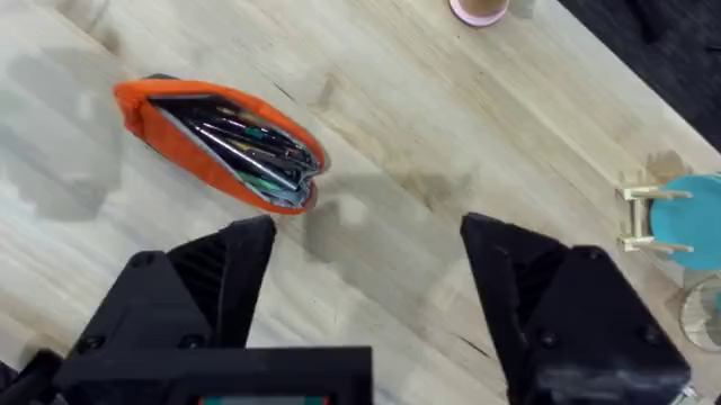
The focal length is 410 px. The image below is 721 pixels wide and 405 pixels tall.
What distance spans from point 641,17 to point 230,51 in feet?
5.095

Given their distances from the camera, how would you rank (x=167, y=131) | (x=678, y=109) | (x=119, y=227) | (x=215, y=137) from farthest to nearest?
1. (x=678, y=109)
2. (x=119, y=227)
3. (x=215, y=137)
4. (x=167, y=131)

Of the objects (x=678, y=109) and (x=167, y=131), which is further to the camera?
(x=678, y=109)

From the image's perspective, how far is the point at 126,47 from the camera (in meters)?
0.475

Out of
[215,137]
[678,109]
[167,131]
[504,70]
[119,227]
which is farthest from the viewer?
[678,109]

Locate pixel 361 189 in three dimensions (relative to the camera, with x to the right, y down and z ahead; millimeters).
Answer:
(-5, -9, 512)

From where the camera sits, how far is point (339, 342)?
1.700 ft

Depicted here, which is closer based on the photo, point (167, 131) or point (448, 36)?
point (167, 131)

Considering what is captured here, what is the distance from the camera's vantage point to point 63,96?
18.51 inches

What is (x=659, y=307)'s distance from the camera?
0.563m

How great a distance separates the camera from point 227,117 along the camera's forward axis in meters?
0.444

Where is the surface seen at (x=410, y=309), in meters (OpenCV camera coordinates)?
(0.058, 0.145, 0.526)

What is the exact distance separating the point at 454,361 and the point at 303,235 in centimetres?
25.6

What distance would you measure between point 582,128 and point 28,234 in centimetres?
68.9

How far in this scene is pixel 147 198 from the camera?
48.6cm

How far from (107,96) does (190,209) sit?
161 mm

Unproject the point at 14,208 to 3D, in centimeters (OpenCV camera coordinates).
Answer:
(-40.2, 1.4, 47.0)

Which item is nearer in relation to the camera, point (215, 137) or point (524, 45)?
point (215, 137)

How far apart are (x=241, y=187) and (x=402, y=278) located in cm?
23.4

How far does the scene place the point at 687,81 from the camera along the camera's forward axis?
1490 millimetres

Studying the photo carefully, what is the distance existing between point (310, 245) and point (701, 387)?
57.8cm

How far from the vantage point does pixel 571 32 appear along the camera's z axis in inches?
20.92

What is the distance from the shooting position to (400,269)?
1.712 feet
